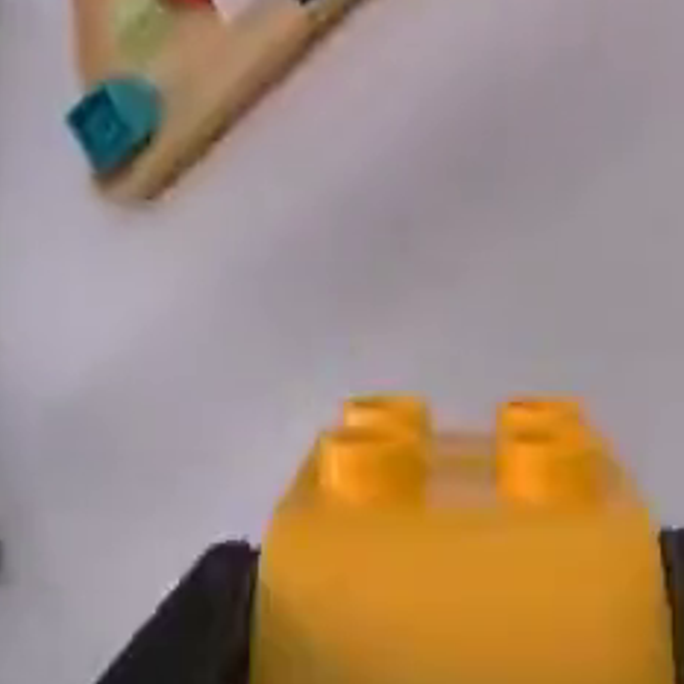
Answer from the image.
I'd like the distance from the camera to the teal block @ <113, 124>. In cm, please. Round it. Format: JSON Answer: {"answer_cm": 51}
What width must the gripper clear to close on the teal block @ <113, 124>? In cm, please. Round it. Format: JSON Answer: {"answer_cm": 4}
